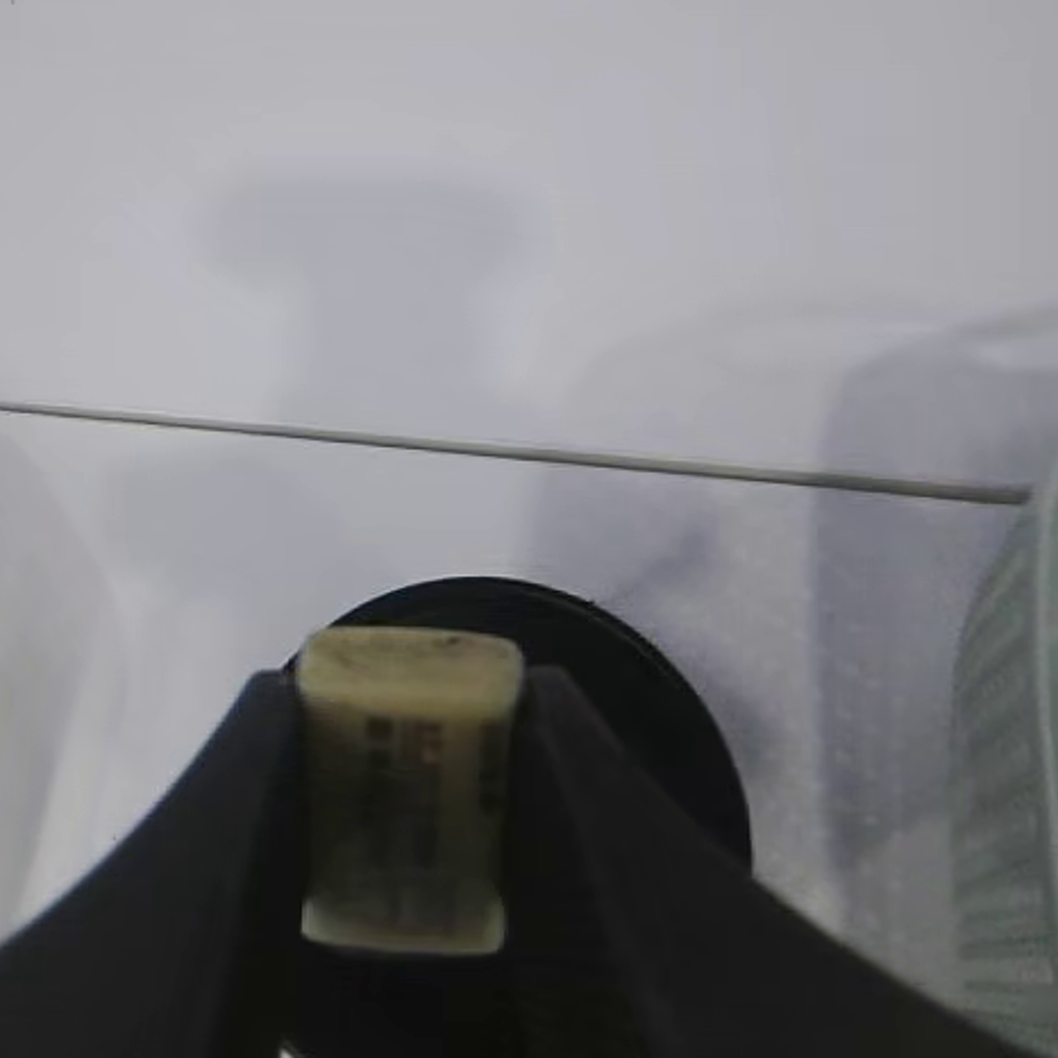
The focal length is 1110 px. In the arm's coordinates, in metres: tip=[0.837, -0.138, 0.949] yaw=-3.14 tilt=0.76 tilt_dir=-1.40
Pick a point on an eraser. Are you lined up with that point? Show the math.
Eraser: pixel (407, 784)
Going straight down, the gripper lands at: (399, 701)
Offset right in the image ≈ 0.002 m
Offset up in the image ≈ -0.009 m
Image right, in the arm's axes = (cos(yaw), sin(yaw)) = (cos(-3.14), sin(-3.14)) = (-1.000, -0.002)
Image up, in the arm's axes = (-sin(yaw), cos(yaw)) = (0.002, -1.000)
Move = offset right × image right + offset up × image up = 0.002 × (-1.000, -0.002) + (-0.009) × (0.002, -1.000) = (-0.002, 0.009) m
New position = tip + move = (0.837, -0.138) + (-0.002, 0.009) = (0.835, -0.129) m
Distance to move = √((-0.002)² + 0.009²) = 0.009 m
Lined up (within 0.02 m)? 0.009 < 0.02, so yes
